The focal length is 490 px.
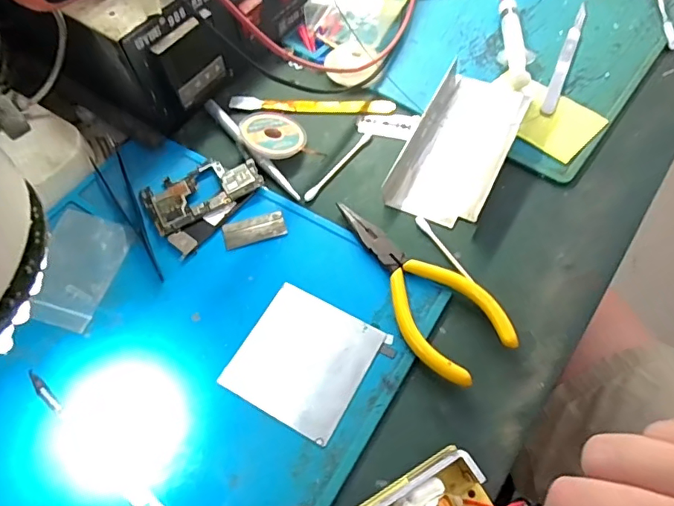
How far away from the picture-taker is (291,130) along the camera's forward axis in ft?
1.127

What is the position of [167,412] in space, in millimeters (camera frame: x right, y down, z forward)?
(-88, 83, 257)

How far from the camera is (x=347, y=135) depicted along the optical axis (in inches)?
13.77

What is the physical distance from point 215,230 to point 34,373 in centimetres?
12.7

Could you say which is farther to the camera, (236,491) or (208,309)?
(208,309)

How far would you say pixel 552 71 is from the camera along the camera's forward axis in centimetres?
36.2

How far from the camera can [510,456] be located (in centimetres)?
23.8

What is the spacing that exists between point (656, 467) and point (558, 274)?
144 millimetres

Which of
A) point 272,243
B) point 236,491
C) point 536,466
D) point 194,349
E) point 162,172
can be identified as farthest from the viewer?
point 536,466

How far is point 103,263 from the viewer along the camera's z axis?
0.993 ft

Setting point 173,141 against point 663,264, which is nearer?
point 173,141

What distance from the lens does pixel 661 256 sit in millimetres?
1089

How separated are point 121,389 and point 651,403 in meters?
0.431

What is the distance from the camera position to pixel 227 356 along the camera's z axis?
0.271 m

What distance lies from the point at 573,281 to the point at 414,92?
176 millimetres

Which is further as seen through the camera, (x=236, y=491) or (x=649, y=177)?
(x=649, y=177)

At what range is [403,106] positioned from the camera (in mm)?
359

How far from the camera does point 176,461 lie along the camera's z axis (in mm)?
245

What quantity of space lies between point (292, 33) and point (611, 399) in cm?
43.9

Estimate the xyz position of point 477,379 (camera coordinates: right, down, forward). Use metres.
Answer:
(0.074, 0.067, 0.261)

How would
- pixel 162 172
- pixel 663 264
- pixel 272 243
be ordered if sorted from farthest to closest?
pixel 663 264 > pixel 162 172 > pixel 272 243

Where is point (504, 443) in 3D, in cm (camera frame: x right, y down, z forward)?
(8.2, 9.3, 24.1)

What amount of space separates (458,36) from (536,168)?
5.55 inches
